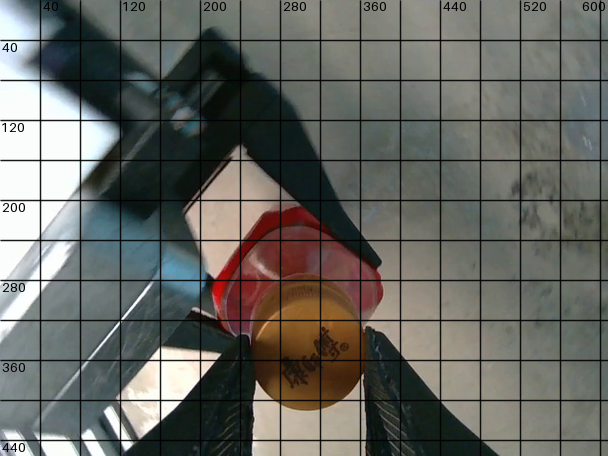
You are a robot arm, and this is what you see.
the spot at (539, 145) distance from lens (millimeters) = 332
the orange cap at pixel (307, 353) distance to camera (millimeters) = 89
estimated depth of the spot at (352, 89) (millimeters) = 331
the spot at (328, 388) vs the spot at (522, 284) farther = spot at (522, 284)
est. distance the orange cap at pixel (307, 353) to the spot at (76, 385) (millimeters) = 48
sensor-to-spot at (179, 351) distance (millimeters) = 305
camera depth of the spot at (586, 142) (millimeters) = 334
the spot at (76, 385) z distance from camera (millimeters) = 61
